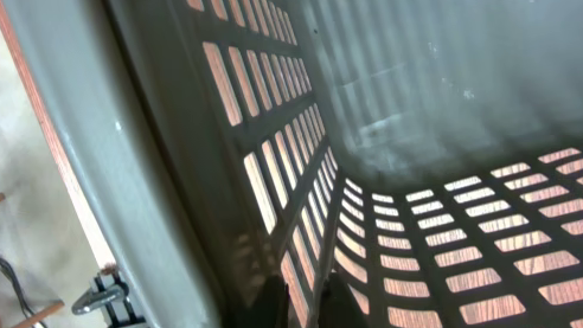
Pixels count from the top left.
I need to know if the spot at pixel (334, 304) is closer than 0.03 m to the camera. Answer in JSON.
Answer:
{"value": false}
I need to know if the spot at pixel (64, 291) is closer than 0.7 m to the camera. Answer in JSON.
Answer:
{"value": false}
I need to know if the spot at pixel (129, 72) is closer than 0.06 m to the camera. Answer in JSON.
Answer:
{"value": false}
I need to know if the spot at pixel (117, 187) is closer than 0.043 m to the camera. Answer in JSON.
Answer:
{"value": false}
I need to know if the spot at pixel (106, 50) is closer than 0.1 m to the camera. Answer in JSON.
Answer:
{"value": true}
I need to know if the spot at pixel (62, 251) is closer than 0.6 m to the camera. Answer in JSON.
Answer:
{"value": false}
